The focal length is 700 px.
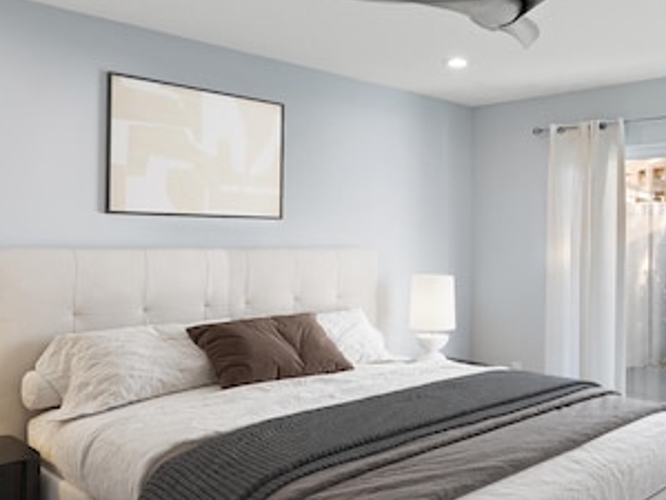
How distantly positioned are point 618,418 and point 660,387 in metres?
2.30

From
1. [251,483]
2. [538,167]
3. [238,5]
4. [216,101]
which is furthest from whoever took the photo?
[538,167]

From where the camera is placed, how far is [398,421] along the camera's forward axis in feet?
9.02

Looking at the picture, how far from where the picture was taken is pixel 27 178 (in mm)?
3491

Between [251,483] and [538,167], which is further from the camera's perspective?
[538,167]

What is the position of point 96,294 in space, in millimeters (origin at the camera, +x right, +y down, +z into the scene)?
(-1134, 210, 3579)

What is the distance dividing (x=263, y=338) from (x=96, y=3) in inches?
71.6

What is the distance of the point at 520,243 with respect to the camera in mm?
5395

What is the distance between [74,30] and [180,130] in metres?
0.71

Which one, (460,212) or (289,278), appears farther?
(460,212)

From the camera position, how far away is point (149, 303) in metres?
3.76

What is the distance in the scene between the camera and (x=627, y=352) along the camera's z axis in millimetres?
4832

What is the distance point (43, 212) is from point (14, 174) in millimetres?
215

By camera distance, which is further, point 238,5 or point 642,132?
point 642,132

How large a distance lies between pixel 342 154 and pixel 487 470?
2.90 metres

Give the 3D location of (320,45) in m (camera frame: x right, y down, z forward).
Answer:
(-0.06, -1.18, 4.04)

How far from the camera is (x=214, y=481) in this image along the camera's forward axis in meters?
2.30

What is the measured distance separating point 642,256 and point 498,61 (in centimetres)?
183

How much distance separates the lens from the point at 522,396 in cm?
316

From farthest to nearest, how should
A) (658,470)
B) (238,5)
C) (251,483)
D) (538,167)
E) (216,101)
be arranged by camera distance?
(538,167) > (216,101) > (238,5) > (658,470) > (251,483)

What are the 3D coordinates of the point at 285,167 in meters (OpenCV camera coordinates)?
(-0.28, -0.52, 4.45)

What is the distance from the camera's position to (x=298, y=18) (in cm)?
357

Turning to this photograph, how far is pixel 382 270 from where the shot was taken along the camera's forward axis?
5.10m
